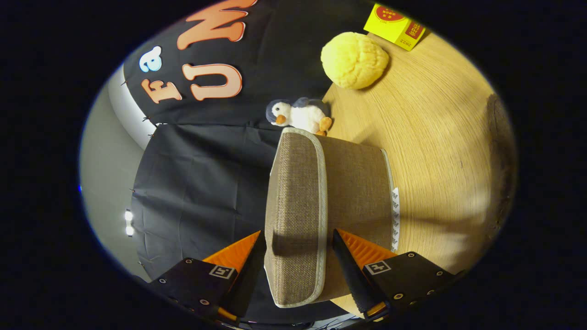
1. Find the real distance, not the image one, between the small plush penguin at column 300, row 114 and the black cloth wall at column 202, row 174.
0.777 meters.
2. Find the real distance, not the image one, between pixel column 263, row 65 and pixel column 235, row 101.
0.329 meters.
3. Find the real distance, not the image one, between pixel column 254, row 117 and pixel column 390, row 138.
0.857 meters.
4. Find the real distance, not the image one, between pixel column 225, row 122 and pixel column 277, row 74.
0.570 meters.
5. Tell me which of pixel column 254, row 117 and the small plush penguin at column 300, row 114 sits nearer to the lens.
The small plush penguin at column 300, row 114.
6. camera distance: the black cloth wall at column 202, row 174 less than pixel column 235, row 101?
No.
